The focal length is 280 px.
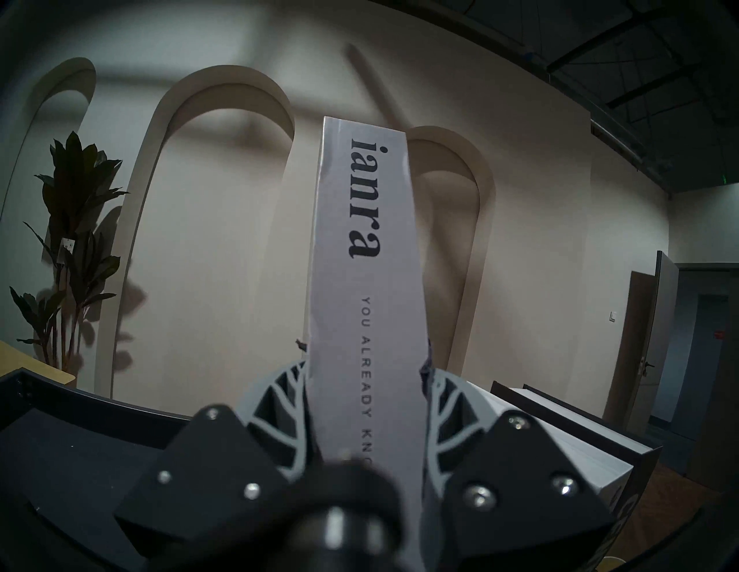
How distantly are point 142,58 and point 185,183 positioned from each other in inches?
33.07

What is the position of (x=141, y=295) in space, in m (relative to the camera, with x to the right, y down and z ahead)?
(-1.293, 0.046, 1.480)

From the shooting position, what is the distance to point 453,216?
6.157 ft

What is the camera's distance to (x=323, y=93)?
148.3 centimetres

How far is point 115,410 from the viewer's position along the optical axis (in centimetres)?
31.8

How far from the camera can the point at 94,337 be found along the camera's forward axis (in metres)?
1.255

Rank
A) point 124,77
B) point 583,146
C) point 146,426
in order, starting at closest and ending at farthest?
point 146,426 < point 124,77 < point 583,146

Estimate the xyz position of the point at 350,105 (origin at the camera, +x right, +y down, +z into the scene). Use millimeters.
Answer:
(-87, -1041, 1519)

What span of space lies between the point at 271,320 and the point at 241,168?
36.13 inches

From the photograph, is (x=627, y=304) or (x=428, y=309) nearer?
(x=428, y=309)

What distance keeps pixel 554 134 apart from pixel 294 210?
1.950 metres

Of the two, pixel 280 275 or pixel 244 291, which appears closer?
pixel 280 275

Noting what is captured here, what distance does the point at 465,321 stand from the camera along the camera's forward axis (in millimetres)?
1790

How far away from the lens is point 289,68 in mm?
1438

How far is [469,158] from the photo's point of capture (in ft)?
5.939

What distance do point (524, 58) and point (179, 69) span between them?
2.354 m

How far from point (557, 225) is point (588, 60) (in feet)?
8.996

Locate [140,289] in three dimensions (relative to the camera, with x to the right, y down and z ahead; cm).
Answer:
(-130.2, 1.3, 147.9)

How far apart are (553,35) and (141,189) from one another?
14.981ft

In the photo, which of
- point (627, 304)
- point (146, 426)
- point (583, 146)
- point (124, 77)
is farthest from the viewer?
point (627, 304)

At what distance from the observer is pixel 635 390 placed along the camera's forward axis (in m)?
2.080

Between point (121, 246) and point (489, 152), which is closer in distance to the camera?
point (121, 246)

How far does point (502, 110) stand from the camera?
174.0 centimetres
